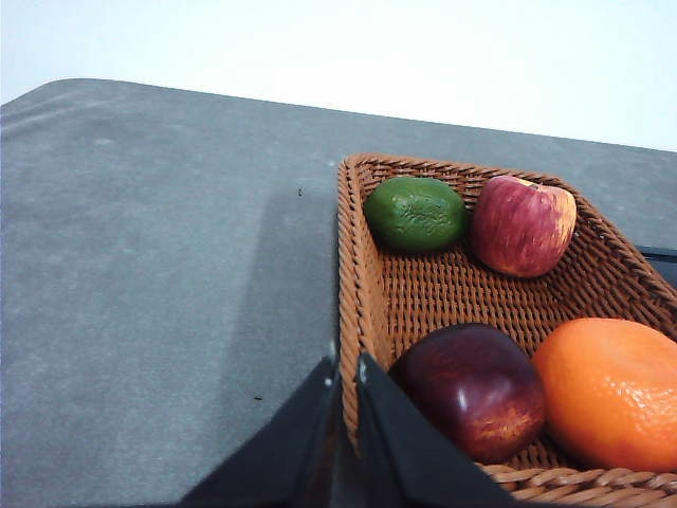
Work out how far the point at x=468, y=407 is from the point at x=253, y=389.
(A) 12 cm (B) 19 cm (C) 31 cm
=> (A)
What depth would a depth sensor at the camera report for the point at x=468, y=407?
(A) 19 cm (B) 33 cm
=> (A)
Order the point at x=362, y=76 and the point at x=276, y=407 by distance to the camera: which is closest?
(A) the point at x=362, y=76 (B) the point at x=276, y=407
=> (B)
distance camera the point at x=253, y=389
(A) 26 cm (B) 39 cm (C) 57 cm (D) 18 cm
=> (A)
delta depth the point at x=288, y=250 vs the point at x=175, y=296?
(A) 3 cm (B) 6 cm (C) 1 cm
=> (B)
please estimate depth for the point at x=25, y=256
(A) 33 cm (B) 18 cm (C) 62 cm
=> (A)
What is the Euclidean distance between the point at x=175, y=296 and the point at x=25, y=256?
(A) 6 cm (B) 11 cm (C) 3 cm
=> (B)
